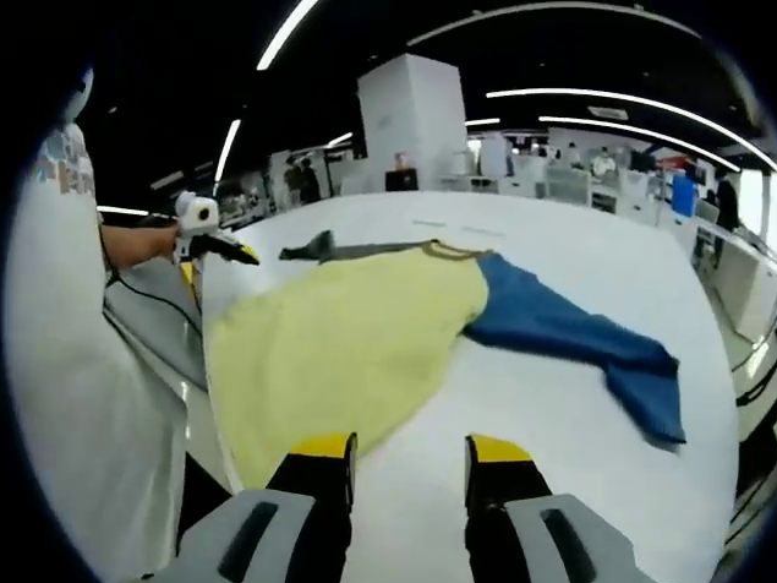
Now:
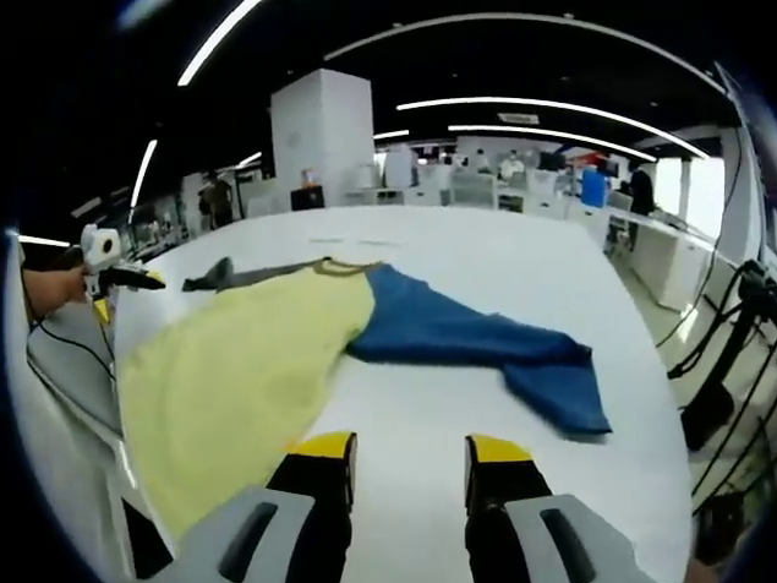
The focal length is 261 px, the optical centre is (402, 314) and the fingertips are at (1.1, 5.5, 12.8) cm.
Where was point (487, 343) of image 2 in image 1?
[592, 342]
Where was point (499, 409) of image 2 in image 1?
[599, 406]
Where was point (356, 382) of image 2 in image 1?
[474, 365]
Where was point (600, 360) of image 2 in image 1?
[683, 374]
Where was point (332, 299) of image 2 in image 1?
[445, 281]
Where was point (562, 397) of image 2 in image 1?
[651, 404]
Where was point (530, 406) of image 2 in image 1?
[625, 408]
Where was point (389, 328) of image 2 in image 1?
[504, 316]
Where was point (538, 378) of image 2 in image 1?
[633, 382]
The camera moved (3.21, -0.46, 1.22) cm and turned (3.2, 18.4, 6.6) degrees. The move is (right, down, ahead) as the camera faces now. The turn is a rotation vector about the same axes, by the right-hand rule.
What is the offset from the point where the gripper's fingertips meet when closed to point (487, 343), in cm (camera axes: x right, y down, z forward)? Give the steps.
Same point in image 1: (592, 342)
Lens distortion: too large to triangulate
Estimated depth: about 22.1 cm
Right of the camera: about 7.5 cm
Down from the camera: about 2.6 cm
From the fingertips = (right, down, depth) - fingertips = (7.5, 2.6, 22.1) - (1.1, 5.5, 12.8) = (6.4, -2.9, 9.3) cm
Between the fingers? no
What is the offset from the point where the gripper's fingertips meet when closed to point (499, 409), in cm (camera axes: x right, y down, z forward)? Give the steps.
Same point in image 1: (599, 406)
Lens distortion: too large to triangulate
Estimated depth: about 16.9 cm
Right of the camera: about 7.0 cm
Down from the camera: about 6.9 cm
From the fingertips = (right, down, depth) - fingertips = (7.0, 6.9, 16.9) - (1.1, 5.5, 12.8) = (5.9, 1.4, 4.1) cm
Between the fingers? no
